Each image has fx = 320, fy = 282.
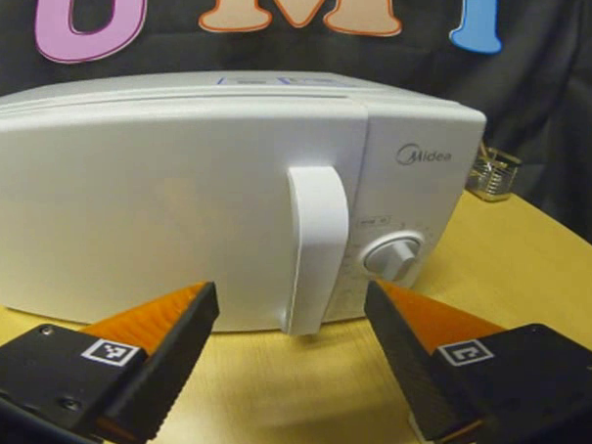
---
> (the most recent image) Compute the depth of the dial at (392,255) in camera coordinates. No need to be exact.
8 in.
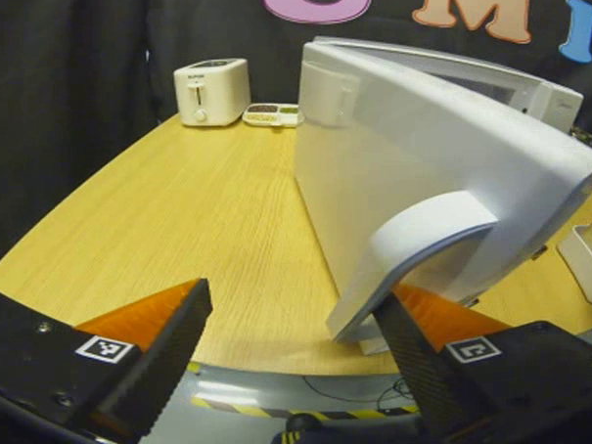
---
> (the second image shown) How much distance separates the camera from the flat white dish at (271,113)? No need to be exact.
25 in.
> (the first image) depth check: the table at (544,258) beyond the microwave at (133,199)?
Yep.
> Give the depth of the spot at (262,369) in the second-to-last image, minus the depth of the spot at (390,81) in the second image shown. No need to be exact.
3 in.
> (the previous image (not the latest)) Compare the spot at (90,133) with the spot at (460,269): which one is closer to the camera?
The spot at (90,133).
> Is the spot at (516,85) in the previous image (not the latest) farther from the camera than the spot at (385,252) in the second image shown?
Yep.
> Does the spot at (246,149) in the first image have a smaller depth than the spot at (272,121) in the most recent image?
Yep.
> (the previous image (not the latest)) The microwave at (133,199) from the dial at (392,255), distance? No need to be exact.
6 in.
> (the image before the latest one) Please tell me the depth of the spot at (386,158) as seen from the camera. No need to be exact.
6 in.
